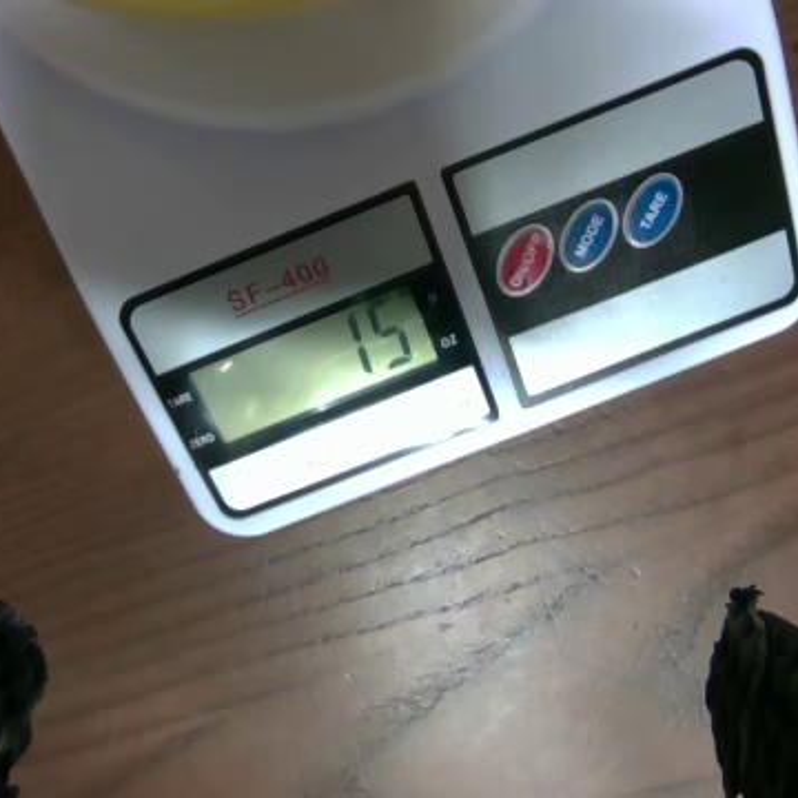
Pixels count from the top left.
Operator: Quick one: in the image, is the display right of the red button or left of it? Return JSON.
Robot: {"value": "left"}
Operator: With the red button as the goal, is the required motion of the scale at (391, 269) to the left or to the right in the image? Return JSON.
Robot: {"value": "right"}
Operator: Is the display too wide to go between the gripper's fingers at their full opening of 34 mm? Return JSON.
Robot: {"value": false}
